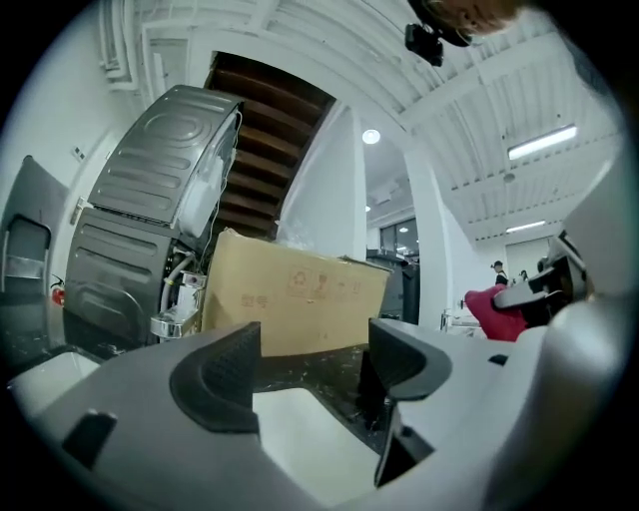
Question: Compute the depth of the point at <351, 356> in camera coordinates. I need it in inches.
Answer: Close to 13.7 inches.

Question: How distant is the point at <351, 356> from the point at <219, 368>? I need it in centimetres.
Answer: Estimated: 40.6 centimetres.

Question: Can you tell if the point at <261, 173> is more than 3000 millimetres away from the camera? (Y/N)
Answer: N

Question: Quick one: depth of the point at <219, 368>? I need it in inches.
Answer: It's about 1.7 inches away.

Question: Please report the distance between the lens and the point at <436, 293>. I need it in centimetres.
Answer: Depth: 102.0 centimetres.

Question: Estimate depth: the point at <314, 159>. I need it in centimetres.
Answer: The point at <314, 159> sits about 166.3 centimetres away.

